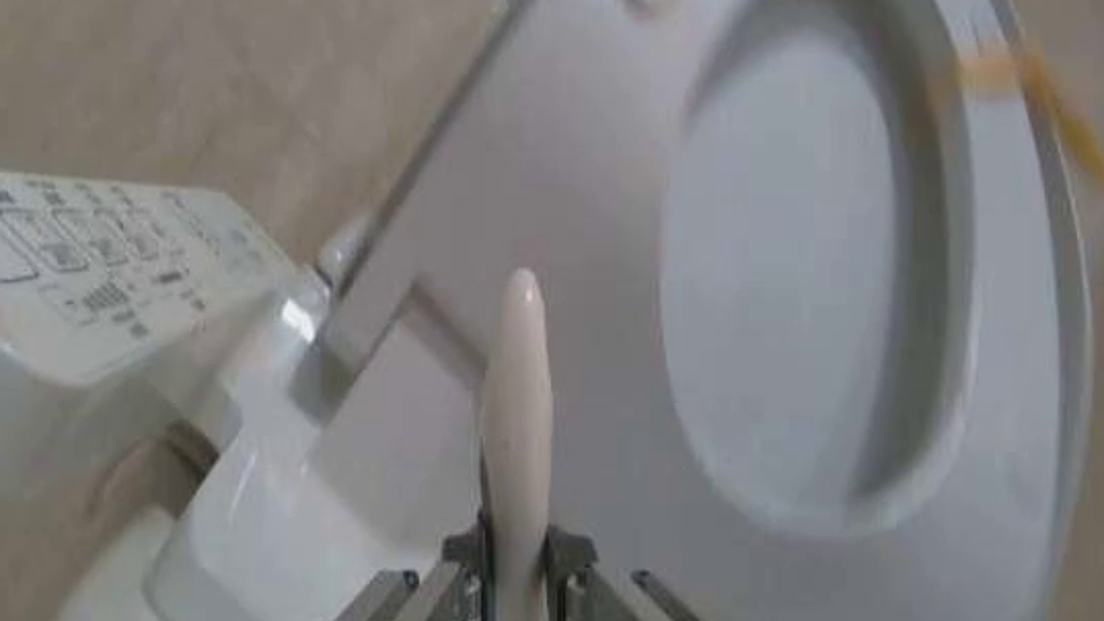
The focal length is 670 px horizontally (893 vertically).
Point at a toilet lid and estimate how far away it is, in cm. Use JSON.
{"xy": [802, 253], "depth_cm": 43.9}
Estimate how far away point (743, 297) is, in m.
0.417
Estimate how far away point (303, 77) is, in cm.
65.4
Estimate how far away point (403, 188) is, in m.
0.334
